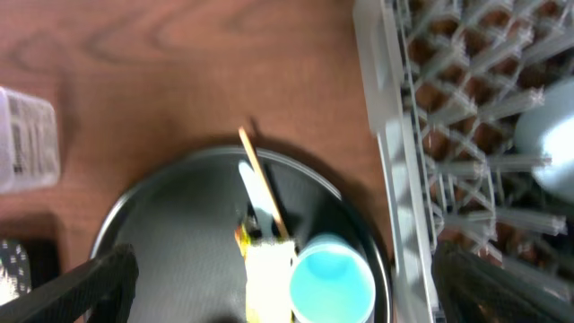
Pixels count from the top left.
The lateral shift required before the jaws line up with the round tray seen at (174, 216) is 5.4in to the left.
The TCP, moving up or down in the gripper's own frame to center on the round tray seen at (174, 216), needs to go 5.6in down.
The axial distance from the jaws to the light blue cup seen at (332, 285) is 6.2in.
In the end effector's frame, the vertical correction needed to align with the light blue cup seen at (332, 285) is 7.2in down.
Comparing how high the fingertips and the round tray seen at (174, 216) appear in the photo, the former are lower.
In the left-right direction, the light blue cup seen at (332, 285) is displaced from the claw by 2.0in to the right.
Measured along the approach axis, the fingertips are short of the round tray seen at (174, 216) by 8.8in.
